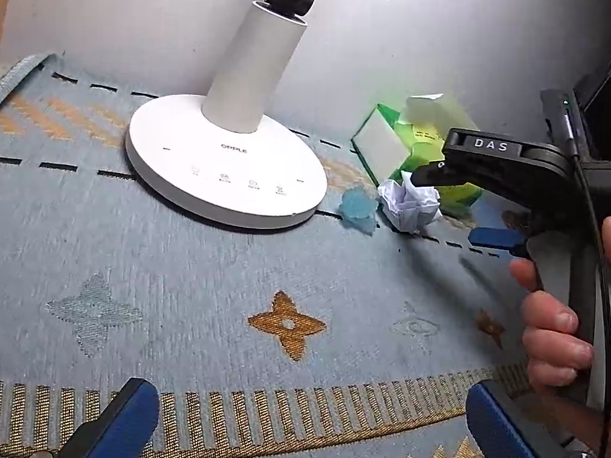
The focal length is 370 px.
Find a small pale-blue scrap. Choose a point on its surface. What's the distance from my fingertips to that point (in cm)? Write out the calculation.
Where the fingertips would meet: pixel (308, 370), depth: about 13.1 cm
Small pale-blue scrap: pixel (360, 210), depth: about 28.4 cm
Forward = object depth - fingertip depth = 28.4 - 13.1 = 15.3 cm
Right of the fingertips: about 4.0 cm
Down from the fingertips: about -8.4 cm
Total distance = sqrt(forward^2 + right^2 + down^2) = sqrt(15.3^2 + 4.0^2 + (-8.4)^2) = 17.9 cm
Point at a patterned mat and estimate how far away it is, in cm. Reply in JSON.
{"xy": [193, 295], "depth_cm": 17.9}
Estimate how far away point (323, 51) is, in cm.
31.3
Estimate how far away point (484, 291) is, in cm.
33.3
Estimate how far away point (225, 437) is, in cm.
13.9
